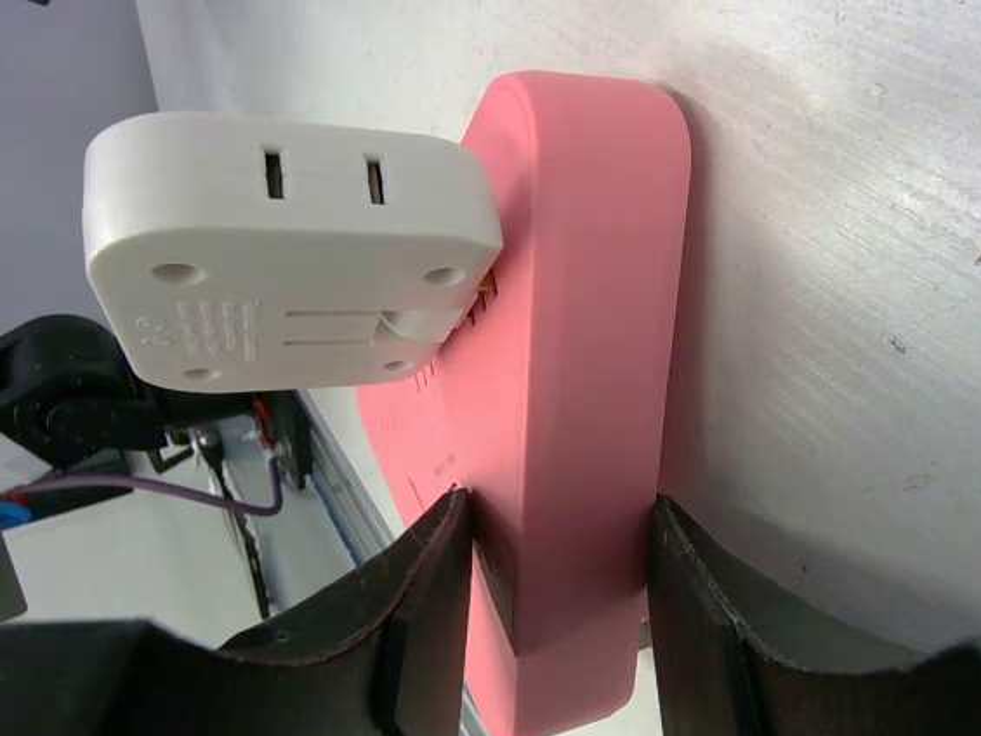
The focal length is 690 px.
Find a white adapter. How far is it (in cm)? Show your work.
Pixel: (268, 256)
Edge pixels: (85, 252), (497, 252)
Apparent span = 497 − 85 = 412 px
True span ≈ 5.2 cm
Distance = focal length × true span ÷ apparent span = 690 × 5.2 ÷ 412 = 8.7 cm
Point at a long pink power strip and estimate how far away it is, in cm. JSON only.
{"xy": [533, 412], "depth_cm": 11.8}
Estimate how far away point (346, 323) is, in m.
0.115
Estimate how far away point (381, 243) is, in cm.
9.4
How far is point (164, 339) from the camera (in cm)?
10.6
